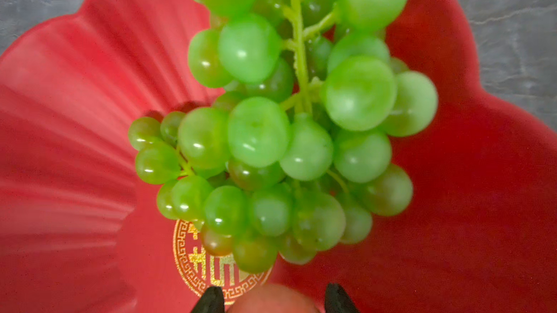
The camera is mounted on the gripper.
In the eye-in-hand camera, how far vertically is the grapes at pixel x=283, y=140 from the gripper's approach line (m)? Roughly is fine.
up 0.06m
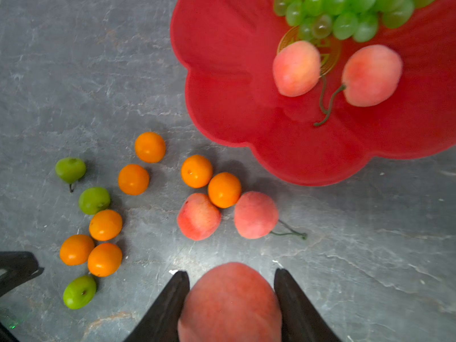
In the eye-in-hand camera, how far vertically is the fruit bowl at pixel x=230, y=98 from the gripper's approach line (m)? Roughly is fine.
up 0.06m
